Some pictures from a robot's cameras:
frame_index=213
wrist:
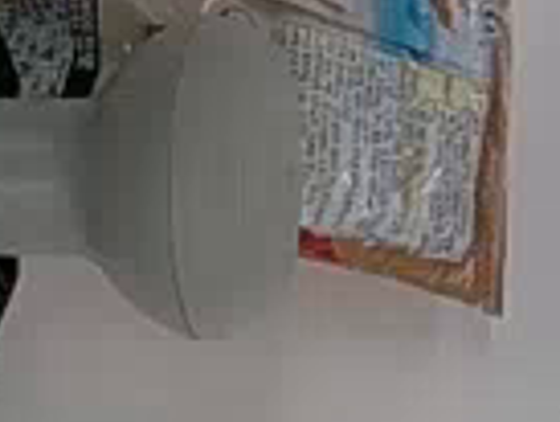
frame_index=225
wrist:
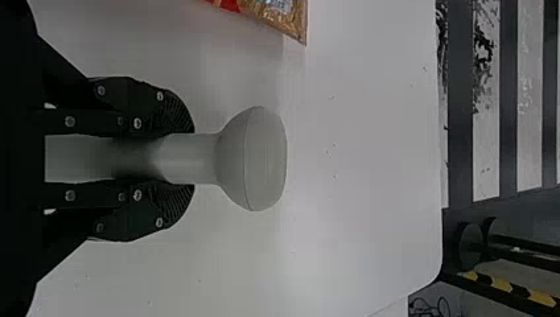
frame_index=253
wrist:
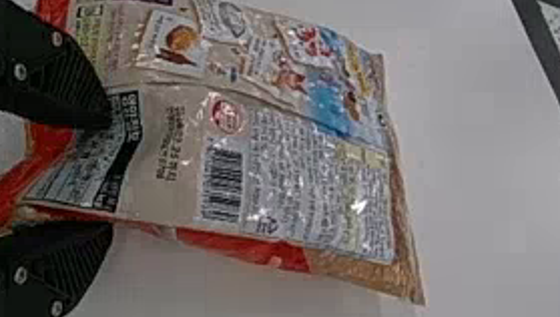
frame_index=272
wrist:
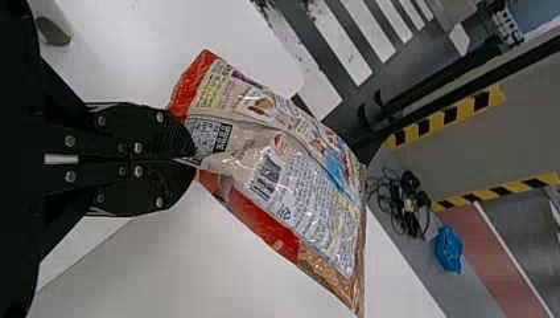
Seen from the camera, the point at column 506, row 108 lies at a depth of 1.725 meters.
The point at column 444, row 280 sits 2.043 meters from the camera.
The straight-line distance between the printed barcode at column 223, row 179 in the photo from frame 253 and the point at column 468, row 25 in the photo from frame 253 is 0.367 meters.
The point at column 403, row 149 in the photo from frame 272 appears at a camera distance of 2.209 meters.
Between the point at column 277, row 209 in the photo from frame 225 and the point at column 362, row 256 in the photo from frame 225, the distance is 0.140 meters.
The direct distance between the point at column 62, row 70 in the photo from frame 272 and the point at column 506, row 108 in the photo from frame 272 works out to 2.141 meters.
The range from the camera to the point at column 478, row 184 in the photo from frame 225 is 2.033 meters.
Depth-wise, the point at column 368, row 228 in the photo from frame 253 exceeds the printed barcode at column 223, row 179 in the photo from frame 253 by 0.037 meters.
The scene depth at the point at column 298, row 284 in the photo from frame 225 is 0.302 meters.
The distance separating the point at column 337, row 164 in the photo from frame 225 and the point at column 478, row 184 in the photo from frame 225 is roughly 2.168 meters.
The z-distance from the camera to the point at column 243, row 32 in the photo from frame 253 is 0.232 meters.
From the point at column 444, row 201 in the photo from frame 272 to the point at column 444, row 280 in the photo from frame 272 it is 0.566 meters.
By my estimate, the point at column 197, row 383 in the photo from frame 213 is 0.293 meters from the camera.
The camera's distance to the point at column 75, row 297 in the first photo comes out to 0.278 meters.
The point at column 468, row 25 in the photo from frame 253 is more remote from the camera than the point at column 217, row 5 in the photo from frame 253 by 0.212 meters.
